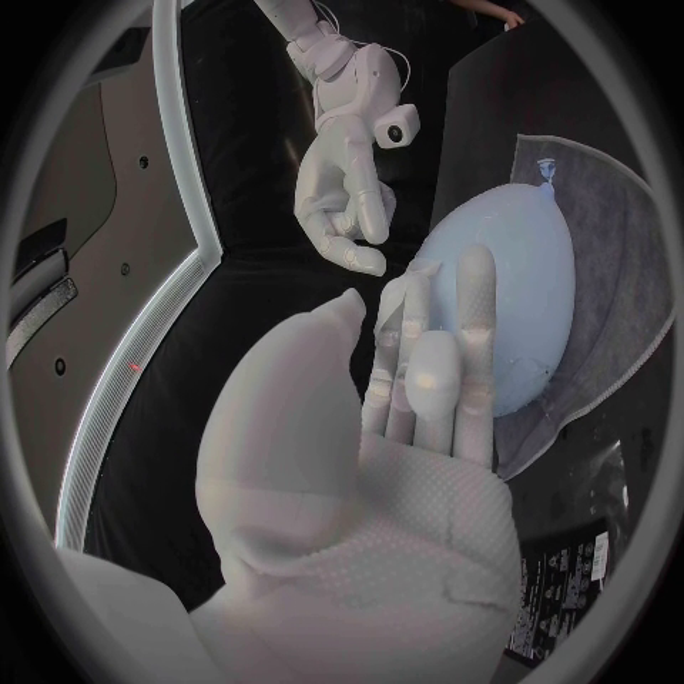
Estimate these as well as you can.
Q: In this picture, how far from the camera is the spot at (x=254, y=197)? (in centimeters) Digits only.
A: 107.5
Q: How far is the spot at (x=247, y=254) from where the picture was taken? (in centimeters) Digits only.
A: 136.5
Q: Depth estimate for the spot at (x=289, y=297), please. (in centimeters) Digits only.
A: 103.1
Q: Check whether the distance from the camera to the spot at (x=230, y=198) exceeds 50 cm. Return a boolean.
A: True
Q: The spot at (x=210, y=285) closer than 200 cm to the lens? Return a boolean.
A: True
